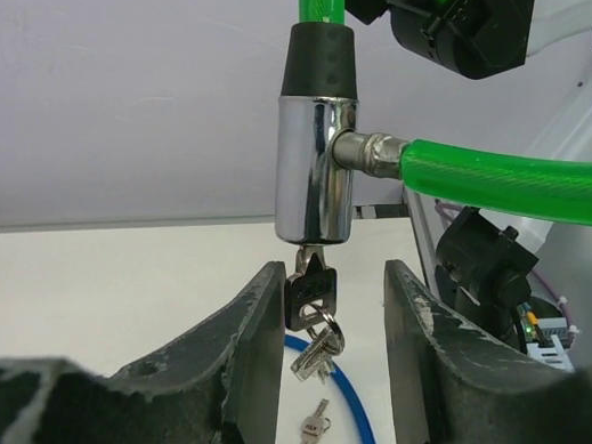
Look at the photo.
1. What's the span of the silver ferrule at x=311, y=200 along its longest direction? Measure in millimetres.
37 millimeters.
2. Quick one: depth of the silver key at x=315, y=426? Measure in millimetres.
470 millimeters.
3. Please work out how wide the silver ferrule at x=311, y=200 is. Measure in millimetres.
19 millimeters.
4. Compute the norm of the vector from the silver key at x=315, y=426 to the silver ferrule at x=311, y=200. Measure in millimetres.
402 millimeters.
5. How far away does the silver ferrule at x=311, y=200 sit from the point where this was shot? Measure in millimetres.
128 millimeters.
